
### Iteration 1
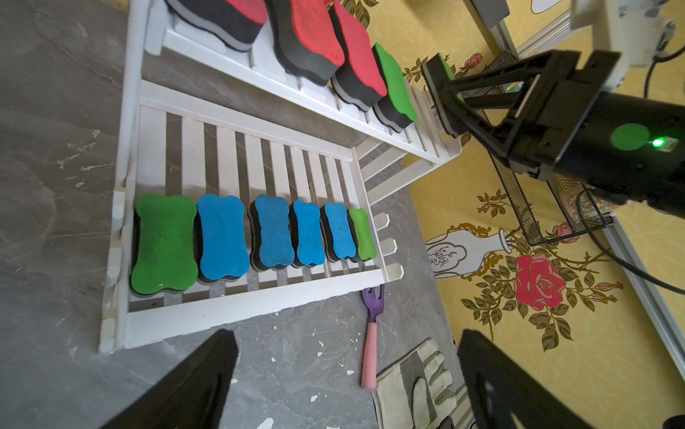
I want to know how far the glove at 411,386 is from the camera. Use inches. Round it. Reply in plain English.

Estimated at 19 inches.


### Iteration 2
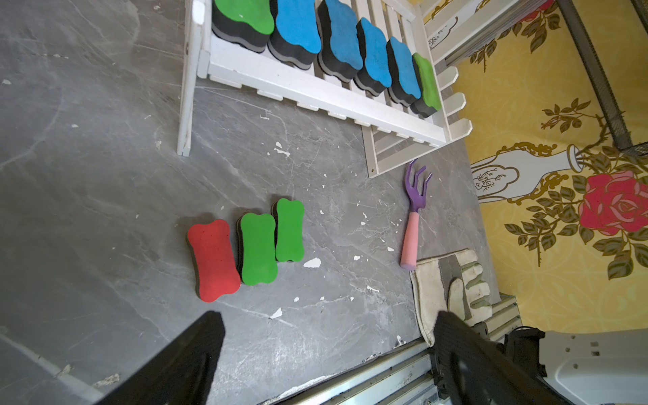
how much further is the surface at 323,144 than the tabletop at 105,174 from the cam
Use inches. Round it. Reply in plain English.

Depth difference is 6 inches.


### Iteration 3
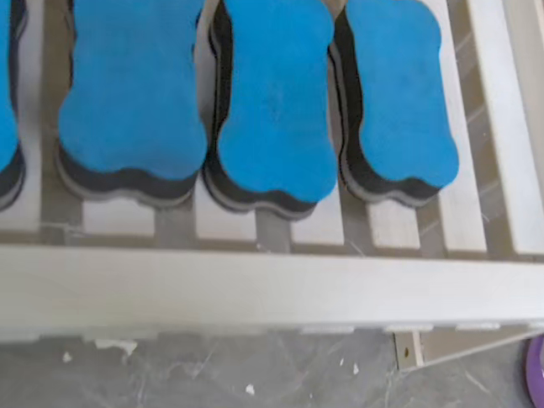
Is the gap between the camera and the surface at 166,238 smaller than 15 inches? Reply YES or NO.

YES


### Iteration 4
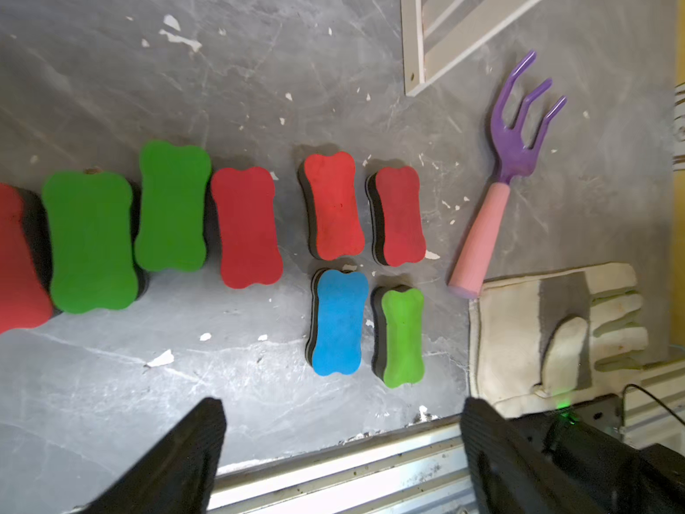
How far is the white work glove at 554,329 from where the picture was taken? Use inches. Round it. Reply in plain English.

It's about 12 inches away.

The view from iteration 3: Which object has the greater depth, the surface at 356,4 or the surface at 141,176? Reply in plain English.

The surface at 356,4 is the farther one.

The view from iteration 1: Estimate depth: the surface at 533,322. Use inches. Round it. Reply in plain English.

Looks like 24 inches.

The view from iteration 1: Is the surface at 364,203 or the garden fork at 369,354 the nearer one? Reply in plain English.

Looks like the surface at 364,203.

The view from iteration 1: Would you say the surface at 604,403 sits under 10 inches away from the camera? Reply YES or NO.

NO

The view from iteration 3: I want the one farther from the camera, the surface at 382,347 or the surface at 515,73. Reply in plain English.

Farther: the surface at 382,347

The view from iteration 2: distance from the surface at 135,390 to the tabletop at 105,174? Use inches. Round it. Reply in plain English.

The distance is about 9 inches.

